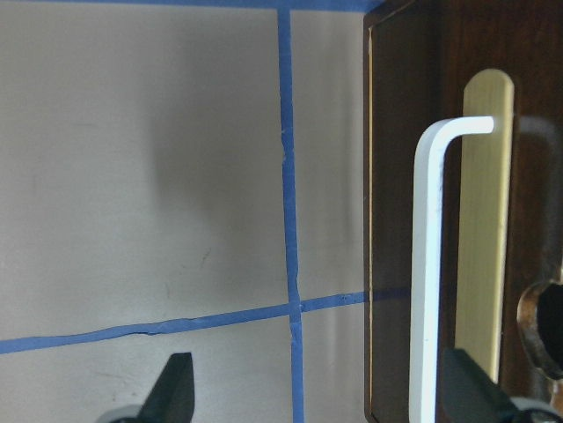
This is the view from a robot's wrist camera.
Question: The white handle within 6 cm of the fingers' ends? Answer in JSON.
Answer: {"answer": false}

